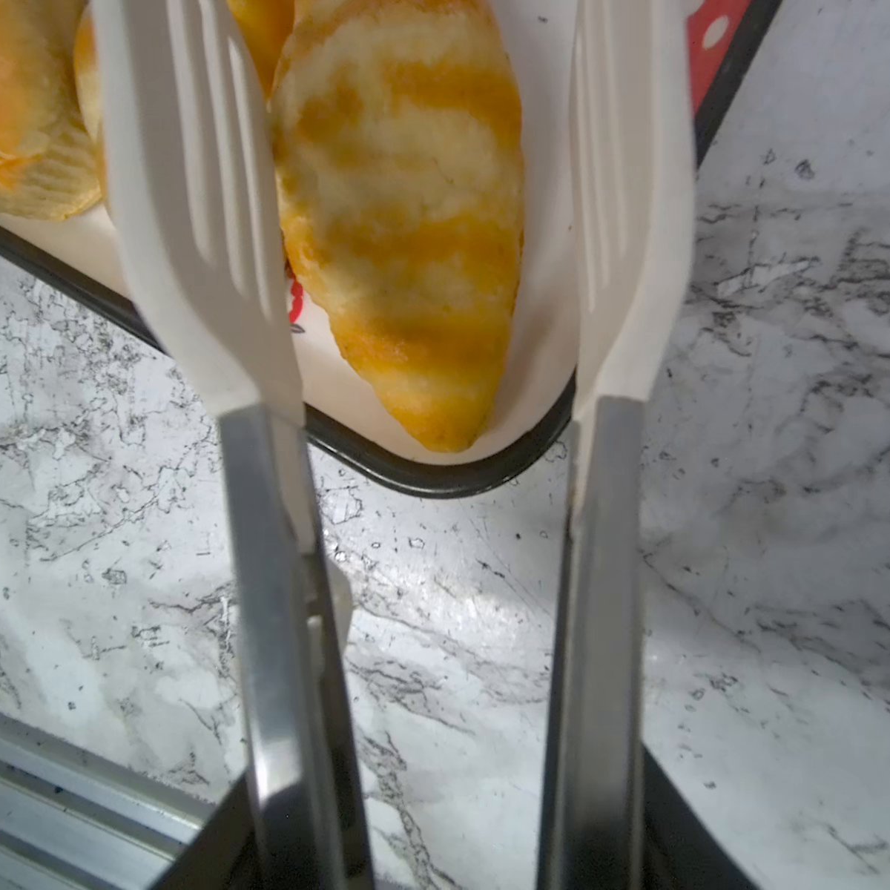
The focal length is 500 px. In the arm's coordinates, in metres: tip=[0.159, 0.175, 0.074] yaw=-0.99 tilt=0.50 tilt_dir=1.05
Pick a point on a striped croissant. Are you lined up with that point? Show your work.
Striped croissant: at (397, 116)
Going straight down, the gripper lands at: (501, 593)
Offset right in the image ≈ -0.013 m
Offset up in the image ≈ 0.110 m
Image right, in the arm's axes = (cos(yaw), sin(yaw)) = (cos(-0.99), sin(-0.99)) = (0.549, -0.836)
Image up, in the arm's axes = (-sin(yaw), cos(yaw)) = (0.836, 0.549)
Move = offset right × image right + offset up × image up = -0.013 × (0.549, -0.836) + 0.110 × (0.836, 0.549) = (0.085, 0.071) m
Goal = tip + move = (0.159, 0.175) + (0.085, 0.071) = (0.244, 0.246) m
Distance to move = √(0.085² + 0.071²) = 0.111 m
Lined up (within 0.02 m)? 0.111 ≥ 0.02, so no
